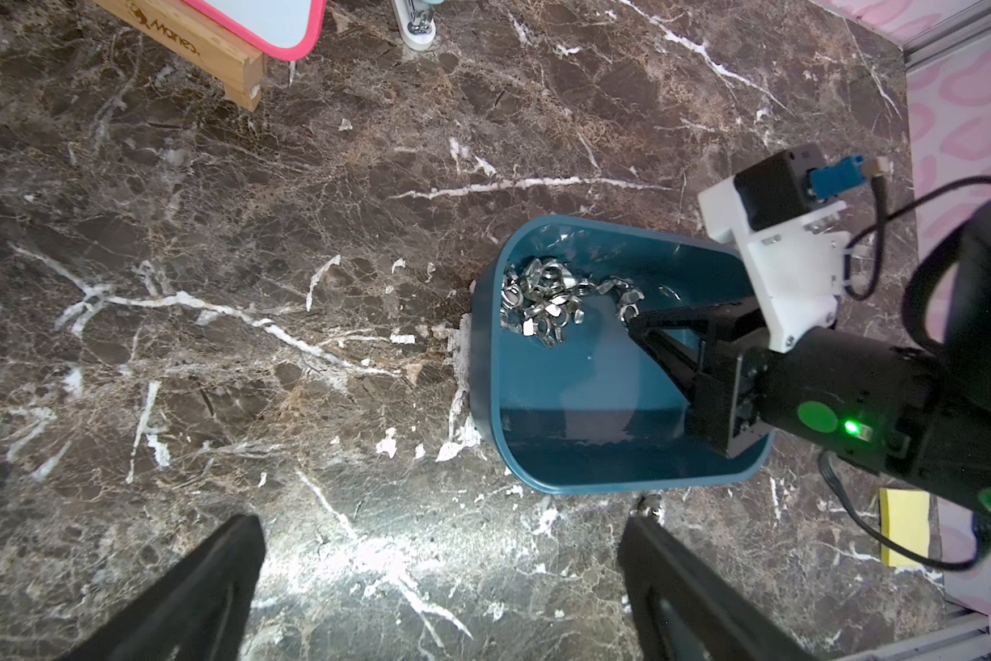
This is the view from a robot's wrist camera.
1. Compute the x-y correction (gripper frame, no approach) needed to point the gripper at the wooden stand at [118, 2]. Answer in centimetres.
Left by 16.3 cm, then up by 13.6 cm.
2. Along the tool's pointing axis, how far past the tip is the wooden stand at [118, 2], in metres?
Roughly 0.178 m.
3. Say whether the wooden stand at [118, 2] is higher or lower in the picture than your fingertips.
Higher.
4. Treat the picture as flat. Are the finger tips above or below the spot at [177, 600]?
Above.
